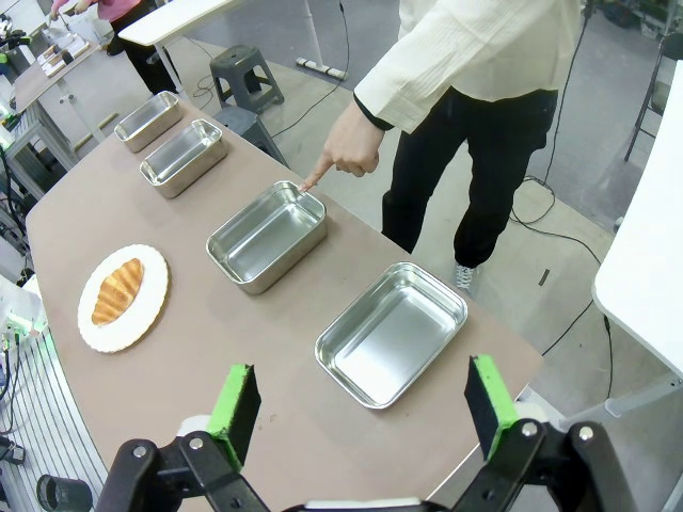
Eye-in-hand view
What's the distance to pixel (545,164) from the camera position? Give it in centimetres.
Roughly 175.1 cm from the viewpoint.

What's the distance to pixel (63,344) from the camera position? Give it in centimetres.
Roughly 62.2 cm from the viewpoint.

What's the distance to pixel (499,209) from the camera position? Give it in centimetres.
Roughly 105.8 cm from the viewpoint.

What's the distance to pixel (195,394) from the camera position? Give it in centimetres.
Roughly 52.9 cm from the viewpoint.

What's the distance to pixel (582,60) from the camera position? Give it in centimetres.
Roughly 221.2 cm from the viewpoint.

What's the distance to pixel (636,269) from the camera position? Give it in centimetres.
Roughly 50.6 cm from the viewpoint.

